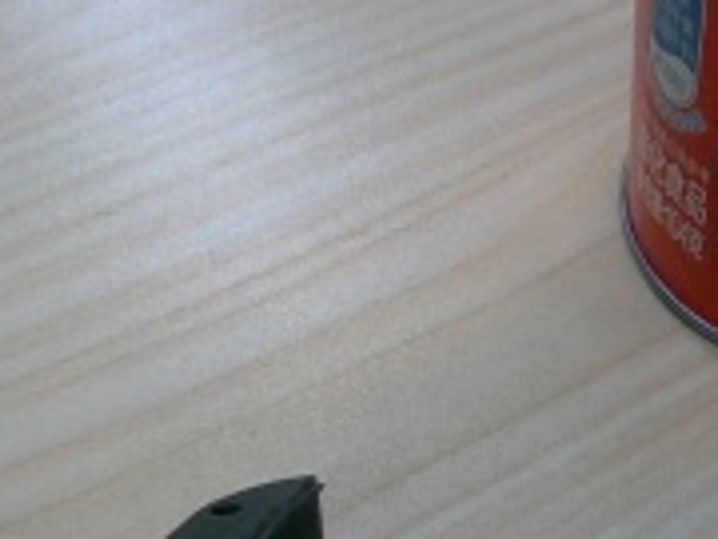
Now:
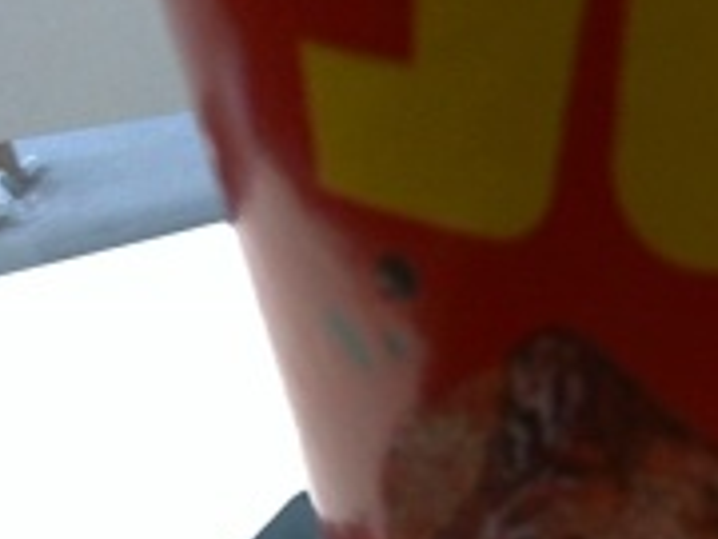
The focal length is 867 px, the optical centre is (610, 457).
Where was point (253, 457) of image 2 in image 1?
out of view
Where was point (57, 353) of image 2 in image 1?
out of view
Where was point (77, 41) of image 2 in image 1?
out of view
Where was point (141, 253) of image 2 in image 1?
out of view
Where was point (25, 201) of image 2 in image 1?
out of view
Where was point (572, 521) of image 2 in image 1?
out of view
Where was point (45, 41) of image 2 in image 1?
out of view
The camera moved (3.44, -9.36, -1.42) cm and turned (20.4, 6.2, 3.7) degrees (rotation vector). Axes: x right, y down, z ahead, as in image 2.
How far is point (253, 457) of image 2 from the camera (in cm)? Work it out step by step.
Same point in image 1: out of view, so can't triangulate
Depth by eye ≈ 27.3 cm
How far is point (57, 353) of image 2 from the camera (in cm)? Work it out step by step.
Same point in image 1: out of view, so can't triangulate
Depth by eye ≈ 30.9 cm
